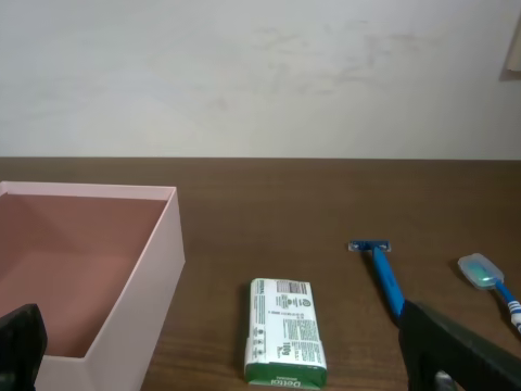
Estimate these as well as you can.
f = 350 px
What forward distance along the approach axis separates the fingertips from the green-and-white box at (284, 353)?
Options: 61 millimeters | 107 millimeters | 335 millimeters | 190 millimeters
107 millimeters
How far should I advance the hand so its fingertips are level with the toothbrush at (482, 273)?
Options: 133 millimeters | 198 millimeters
198 millimeters
What's the horizontal offset of the green-and-white box at (284, 353) from the tool tip in this view?
Options: left: 50 millimeters | right: 50 millimeters
right: 50 millimeters
Should you shift left or right to be lined up with the toothbrush at (482, 273)?
Options: right | left
right
Vertically, in the gripper's view, how far is the green-and-white box at (284, 353) from the jaws' center line?
Options: down: 134 millimeters | up: 134 millimeters
down: 134 millimeters
